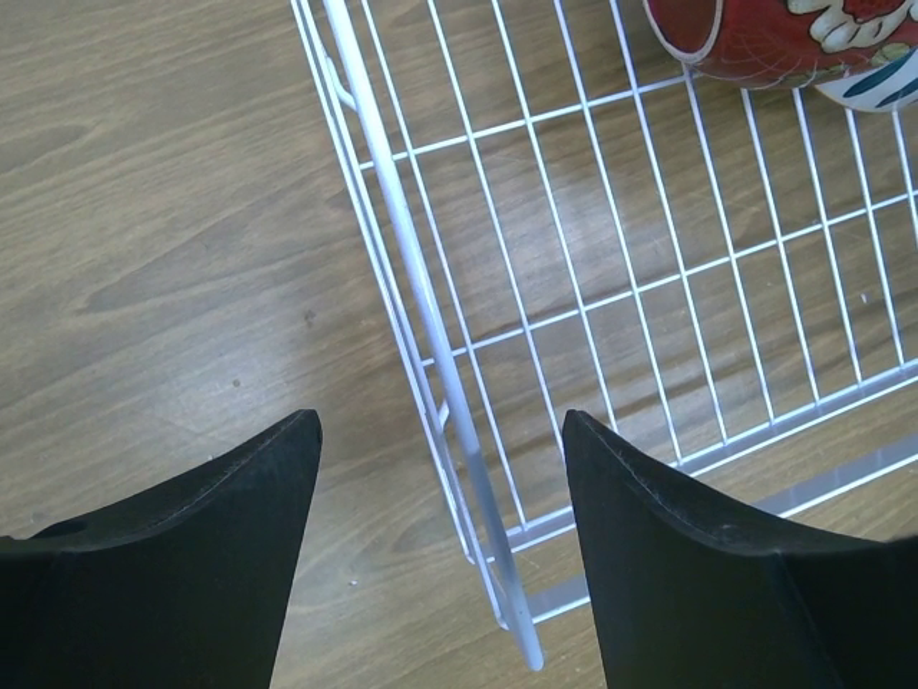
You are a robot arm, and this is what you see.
Right now, the dish rack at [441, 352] is 20 millimeters from the gripper tips.
The fingertips would come level with the red bowl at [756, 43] after a forward move of 117 millimeters.
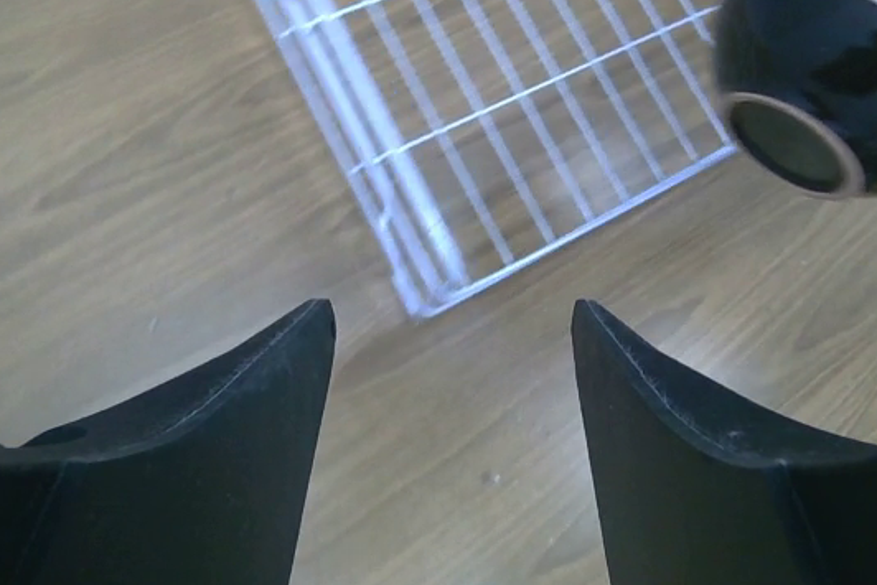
Right now, the dish rack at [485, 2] is 328 millimeters from the gripper tips.
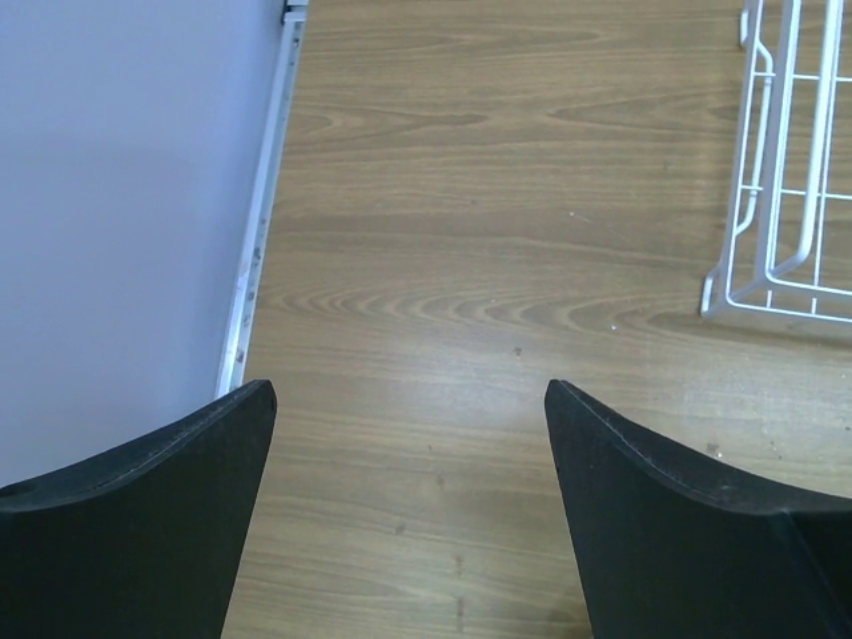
Right now, the rack at [786, 265] is 217 millimeters from the gripper tips.
